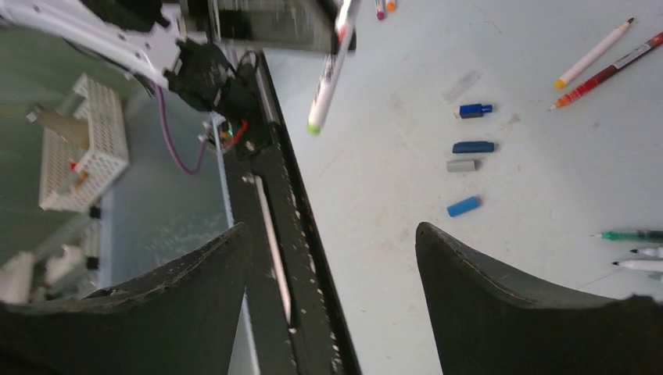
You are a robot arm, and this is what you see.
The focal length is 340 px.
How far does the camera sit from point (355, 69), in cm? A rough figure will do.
50
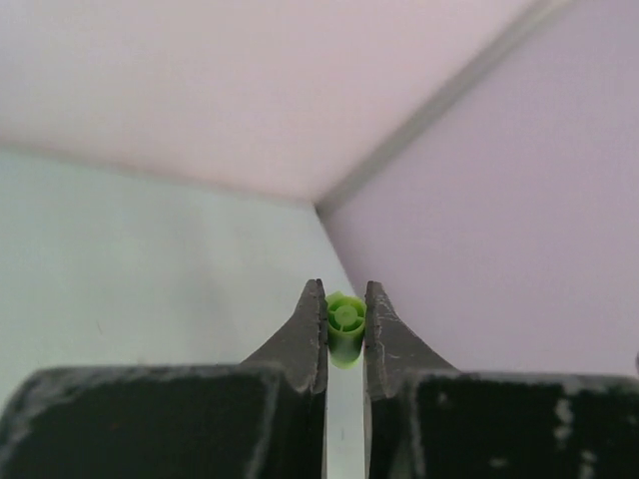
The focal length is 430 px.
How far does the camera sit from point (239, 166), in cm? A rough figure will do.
72
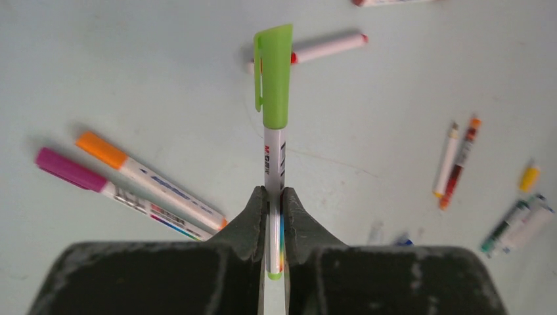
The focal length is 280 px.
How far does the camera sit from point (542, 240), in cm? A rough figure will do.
48
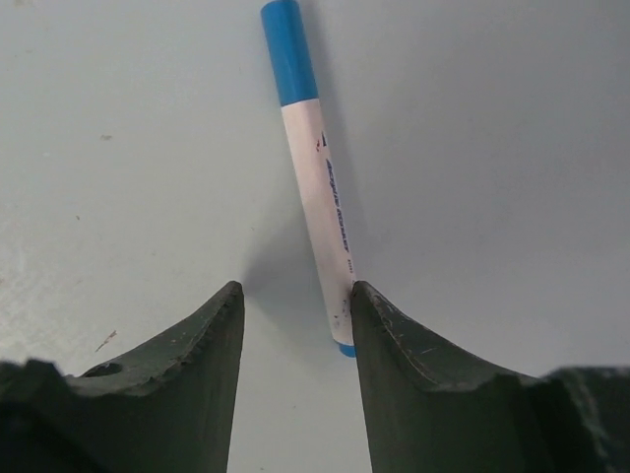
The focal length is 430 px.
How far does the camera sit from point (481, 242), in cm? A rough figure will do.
16
